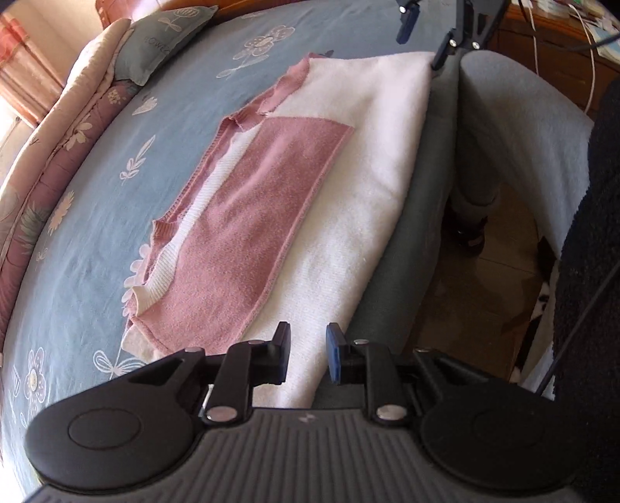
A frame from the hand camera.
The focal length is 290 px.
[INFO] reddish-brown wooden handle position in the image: Not found.
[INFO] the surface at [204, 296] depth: 245 mm.
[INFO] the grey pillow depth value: 664 mm.
